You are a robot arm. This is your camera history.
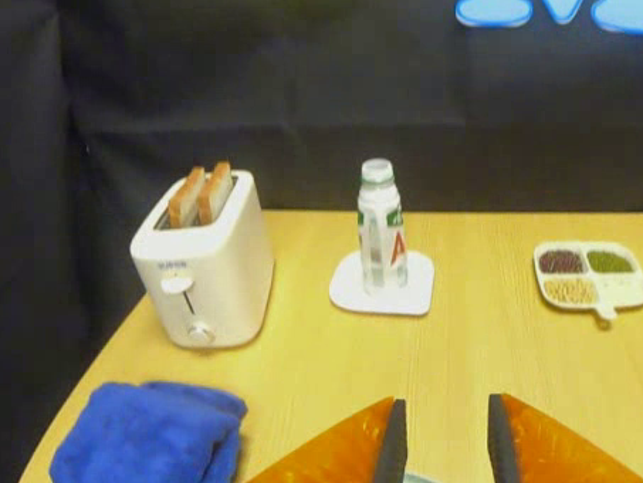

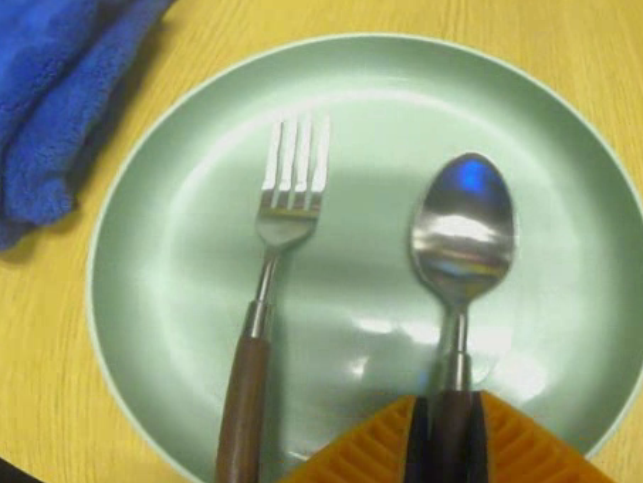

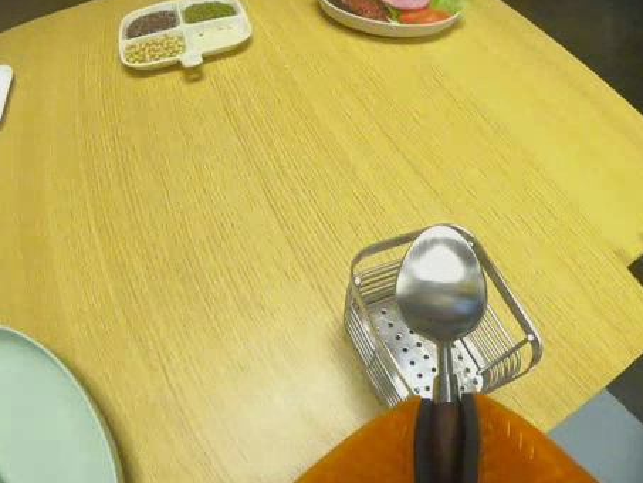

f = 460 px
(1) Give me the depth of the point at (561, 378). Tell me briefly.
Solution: The depth is 28.9 cm.
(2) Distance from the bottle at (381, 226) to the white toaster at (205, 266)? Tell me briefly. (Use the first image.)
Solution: Somewhere around 22.1 cm.
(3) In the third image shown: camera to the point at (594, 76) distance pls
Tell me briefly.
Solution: 55.9 cm or so.
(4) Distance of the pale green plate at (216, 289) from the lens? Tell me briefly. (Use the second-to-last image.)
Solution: Approximately 17.4 cm.
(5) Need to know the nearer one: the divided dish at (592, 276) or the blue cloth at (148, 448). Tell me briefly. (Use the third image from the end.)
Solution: The blue cloth, it seems.
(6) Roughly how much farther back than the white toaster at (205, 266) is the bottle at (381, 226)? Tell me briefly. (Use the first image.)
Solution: The bottle at (381, 226) is 7.8 cm farther back.
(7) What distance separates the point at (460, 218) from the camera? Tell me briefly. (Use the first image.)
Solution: Estimated at 85.0 cm.
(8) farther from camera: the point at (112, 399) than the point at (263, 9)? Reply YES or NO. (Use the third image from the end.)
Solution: NO
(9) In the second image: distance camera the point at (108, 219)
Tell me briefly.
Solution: It's 16.6 cm away.
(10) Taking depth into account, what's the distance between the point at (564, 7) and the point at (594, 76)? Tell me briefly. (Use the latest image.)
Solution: About 31.3 cm, straight-line.
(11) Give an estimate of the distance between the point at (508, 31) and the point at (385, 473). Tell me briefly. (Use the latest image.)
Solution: Around 73.6 cm, point to point.
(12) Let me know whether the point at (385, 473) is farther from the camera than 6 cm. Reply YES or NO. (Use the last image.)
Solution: YES
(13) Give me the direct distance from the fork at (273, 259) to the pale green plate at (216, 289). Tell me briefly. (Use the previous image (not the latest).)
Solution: 2.6 cm or so.
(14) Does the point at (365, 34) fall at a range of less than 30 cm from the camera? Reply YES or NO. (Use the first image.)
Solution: NO
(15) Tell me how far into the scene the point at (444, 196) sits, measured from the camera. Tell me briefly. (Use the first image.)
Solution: It's 82.8 cm away.
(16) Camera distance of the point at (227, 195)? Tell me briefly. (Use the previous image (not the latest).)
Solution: 18.6 cm.
